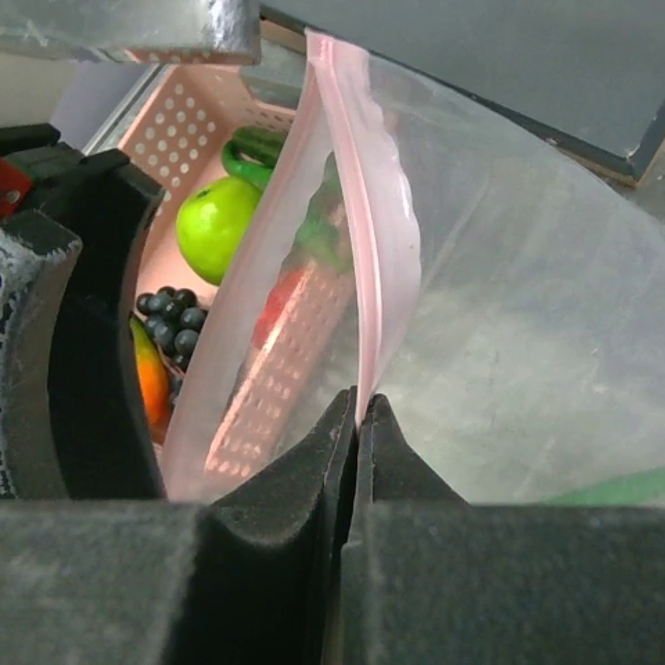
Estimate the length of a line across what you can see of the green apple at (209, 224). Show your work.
Physical span ≈ 7.2 cm
Edge pixels: (190, 266), (233, 176)
Span in pixels = √((233 − 190)² + (266 − 176)²) = 100 px
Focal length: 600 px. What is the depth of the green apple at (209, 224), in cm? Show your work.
Depth = focal length × physical span / span in pixels = 600 × 7.2 / 100 = 43.2 cm
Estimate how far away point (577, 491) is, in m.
0.273
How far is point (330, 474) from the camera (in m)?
0.091
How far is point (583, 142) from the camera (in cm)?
20.1
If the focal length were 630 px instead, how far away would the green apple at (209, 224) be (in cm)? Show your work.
Depth = focal length × physical span / span in pixels = 630 × 7.2 / 100 = 45.4 cm
